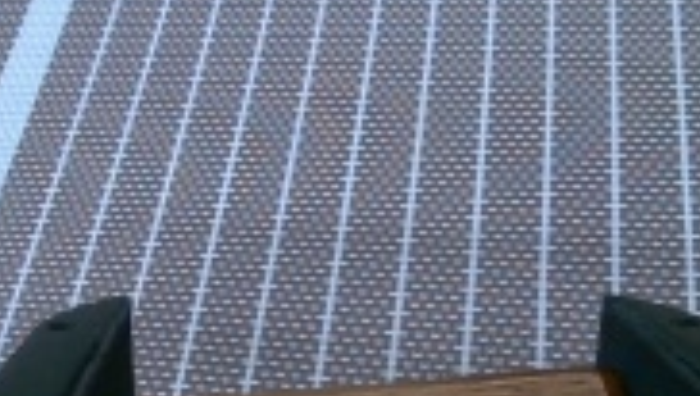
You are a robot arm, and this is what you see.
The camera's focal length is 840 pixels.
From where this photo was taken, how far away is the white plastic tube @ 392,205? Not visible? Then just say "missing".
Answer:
missing
Say the depth of the point at 567,40.
Answer:
18.8 cm or so.
Point to the brown-and-white striped placemat, then give the depth in cm. Not visible? Then just say "missing".
Answer:
348,128, 18.0 cm
